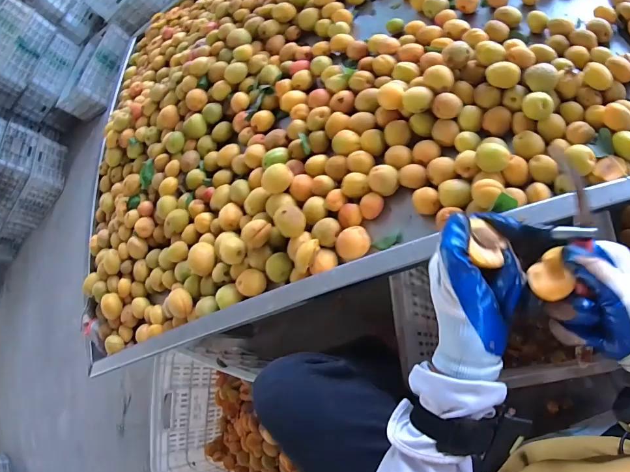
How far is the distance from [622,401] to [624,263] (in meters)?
0.127

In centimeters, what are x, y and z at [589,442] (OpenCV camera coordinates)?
(29.4, 23.2, 32.3)

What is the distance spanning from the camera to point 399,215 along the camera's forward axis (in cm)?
52.9

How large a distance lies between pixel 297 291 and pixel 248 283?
9.6 cm

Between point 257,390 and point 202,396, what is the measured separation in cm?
64.2

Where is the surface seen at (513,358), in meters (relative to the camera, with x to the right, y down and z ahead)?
(0.376, 0.236, 0.675)

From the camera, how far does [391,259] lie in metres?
0.457

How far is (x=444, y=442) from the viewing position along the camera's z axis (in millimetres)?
293

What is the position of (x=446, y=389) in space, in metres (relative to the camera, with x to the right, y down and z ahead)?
(0.102, 0.125, 0.294)

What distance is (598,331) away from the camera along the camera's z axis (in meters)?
0.267

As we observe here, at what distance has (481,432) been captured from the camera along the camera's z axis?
294 millimetres

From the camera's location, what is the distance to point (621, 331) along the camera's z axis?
0.243 meters

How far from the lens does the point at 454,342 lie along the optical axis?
0.294m

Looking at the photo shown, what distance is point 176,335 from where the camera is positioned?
0.606 meters

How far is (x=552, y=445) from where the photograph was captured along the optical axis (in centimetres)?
33.8
